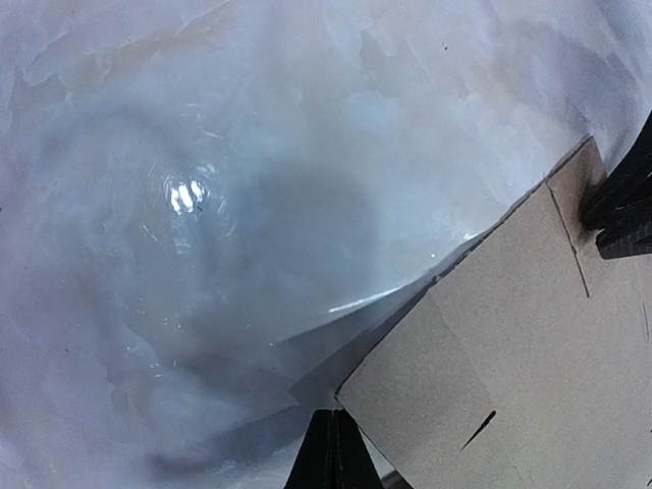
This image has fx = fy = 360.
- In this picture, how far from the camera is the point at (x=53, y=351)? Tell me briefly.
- The range from the camera to the point at (x=53, y=351) is 82 millimeters.
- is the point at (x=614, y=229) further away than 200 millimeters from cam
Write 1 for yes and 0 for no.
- 0
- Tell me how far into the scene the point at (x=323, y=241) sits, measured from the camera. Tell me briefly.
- The camera sees the point at (x=323, y=241) at a depth of 98 millimeters.
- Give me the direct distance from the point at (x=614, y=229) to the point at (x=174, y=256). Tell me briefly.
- The real-world distance between the point at (x=614, y=229) and the point at (x=174, y=256) is approximately 148 millimeters.
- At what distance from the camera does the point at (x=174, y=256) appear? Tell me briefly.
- The point at (x=174, y=256) lies at roughly 90 millimeters from the camera.
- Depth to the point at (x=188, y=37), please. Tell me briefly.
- The estimated depth of the point at (x=188, y=37) from the camera is 85 millimeters.
